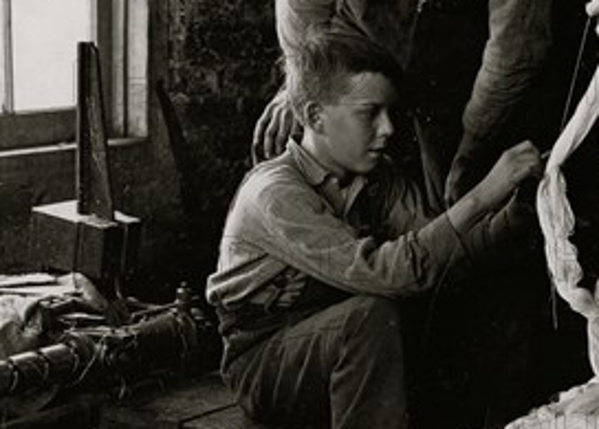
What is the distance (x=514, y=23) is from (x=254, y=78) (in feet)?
4.00

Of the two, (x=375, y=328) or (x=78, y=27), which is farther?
(x=78, y=27)

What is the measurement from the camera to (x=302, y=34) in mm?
4156

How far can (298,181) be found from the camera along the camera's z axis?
11.8 ft

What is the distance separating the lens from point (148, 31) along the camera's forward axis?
4834 mm

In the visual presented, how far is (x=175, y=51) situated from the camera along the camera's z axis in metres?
4.91

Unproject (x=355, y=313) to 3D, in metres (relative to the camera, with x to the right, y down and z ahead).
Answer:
(0.13, 0.23, 3.44)

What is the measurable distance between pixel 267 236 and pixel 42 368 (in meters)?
0.67

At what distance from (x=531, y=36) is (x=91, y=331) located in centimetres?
151

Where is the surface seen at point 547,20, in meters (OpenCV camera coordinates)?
(0.72, -0.56, 4.26)

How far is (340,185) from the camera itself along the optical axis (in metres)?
3.68

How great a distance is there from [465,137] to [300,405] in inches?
43.0

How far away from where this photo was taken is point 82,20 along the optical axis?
4.77 m

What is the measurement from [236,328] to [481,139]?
103 cm

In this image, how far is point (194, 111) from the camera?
5.00 m

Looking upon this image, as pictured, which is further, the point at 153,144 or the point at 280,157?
the point at 153,144

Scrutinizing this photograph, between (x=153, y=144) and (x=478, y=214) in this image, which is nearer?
(x=478, y=214)

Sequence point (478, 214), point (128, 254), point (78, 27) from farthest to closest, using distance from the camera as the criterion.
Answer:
1. point (78, 27)
2. point (128, 254)
3. point (478, 214)

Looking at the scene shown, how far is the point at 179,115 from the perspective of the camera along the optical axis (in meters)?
4.95

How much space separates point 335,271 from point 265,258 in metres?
0.24

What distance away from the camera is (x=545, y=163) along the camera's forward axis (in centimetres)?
339

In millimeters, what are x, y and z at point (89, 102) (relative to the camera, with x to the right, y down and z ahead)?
(-568, -303, 3964)

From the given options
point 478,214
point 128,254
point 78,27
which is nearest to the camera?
point 478,214
